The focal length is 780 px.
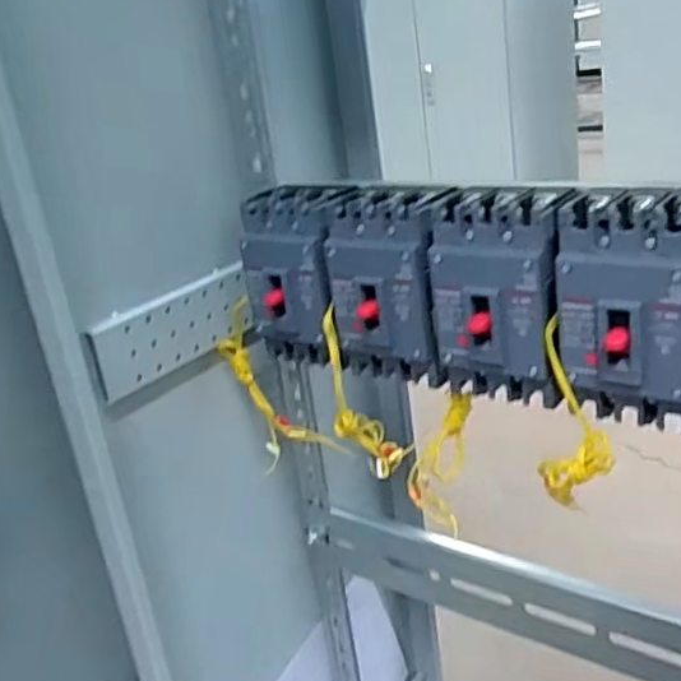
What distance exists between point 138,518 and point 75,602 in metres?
0.182

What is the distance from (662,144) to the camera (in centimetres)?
246.2

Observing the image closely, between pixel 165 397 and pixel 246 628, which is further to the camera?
pixel 246 628

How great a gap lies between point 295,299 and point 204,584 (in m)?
0.302

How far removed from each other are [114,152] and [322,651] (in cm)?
54.8

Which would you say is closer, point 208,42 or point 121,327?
point 121,327

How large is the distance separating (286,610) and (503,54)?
237.4 cm

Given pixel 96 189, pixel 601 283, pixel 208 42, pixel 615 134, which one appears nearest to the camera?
pixel 601 283

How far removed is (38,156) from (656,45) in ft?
7.707

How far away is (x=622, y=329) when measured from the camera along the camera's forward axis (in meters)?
0.426

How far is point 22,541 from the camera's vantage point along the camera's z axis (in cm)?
67.4

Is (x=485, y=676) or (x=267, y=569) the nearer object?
(x=267, y=569)

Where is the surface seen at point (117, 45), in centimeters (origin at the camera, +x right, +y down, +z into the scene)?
(-16.1, -21.4, 56.0)

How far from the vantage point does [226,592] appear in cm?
72.9

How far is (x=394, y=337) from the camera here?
530 millimetres

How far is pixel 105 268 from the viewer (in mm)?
560

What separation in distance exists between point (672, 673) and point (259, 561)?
0.366 m

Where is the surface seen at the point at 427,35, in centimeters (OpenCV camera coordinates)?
(31.3, -109.7, 275.1)

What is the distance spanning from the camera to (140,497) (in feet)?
2.084

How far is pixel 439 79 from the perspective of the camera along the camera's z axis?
2.793m

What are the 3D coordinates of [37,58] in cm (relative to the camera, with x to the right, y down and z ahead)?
(-19.3, -18.0, 49.4)

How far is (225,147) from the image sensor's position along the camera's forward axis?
65.9 cm

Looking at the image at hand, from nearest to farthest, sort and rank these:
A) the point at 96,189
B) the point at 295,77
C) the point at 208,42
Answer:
the point at 96,189, the point at 208,42, the point at 295,77
